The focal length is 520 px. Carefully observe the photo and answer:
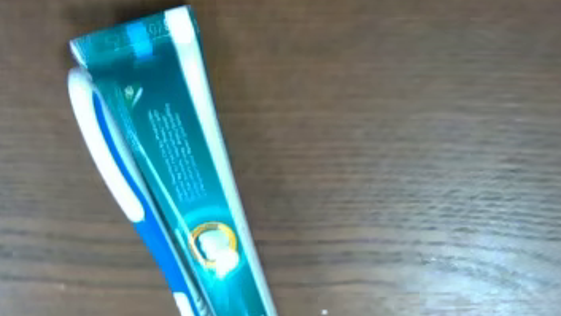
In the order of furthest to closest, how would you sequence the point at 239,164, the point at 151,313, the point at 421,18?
1. the point at 151,313
2. the point at 239,164
3. the point at 421,18

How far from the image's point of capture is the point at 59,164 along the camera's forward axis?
0.176m

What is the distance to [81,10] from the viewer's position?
15.6 cm

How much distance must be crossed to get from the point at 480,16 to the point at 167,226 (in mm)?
114

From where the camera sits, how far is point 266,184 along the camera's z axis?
0.175 metres

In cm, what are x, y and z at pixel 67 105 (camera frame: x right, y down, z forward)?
(-6.6, -1.6, 16.7)

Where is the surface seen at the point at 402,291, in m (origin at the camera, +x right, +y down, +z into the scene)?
(0.047, 0.051, 0.190)

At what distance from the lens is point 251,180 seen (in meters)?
0.175

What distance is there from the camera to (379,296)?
191mm

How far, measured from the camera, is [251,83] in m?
0.162

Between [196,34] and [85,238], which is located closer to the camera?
[196,34]

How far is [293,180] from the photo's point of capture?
174mm

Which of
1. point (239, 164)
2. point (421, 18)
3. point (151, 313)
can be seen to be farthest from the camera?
point (151, 313)

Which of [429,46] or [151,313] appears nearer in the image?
[429,46]

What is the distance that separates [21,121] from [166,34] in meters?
0.058

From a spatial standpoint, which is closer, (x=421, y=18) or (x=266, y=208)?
(x=421, y=18)

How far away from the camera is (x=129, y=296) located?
0.196m

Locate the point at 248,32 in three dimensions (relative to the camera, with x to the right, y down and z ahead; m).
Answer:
(-0.009, -0.037, 0.156)

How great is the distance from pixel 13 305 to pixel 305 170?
0.415ft

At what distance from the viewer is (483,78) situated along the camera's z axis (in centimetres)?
15.7

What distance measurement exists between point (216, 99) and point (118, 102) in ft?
0.095

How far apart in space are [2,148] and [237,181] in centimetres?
7.7

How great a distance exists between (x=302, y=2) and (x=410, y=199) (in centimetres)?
7.4
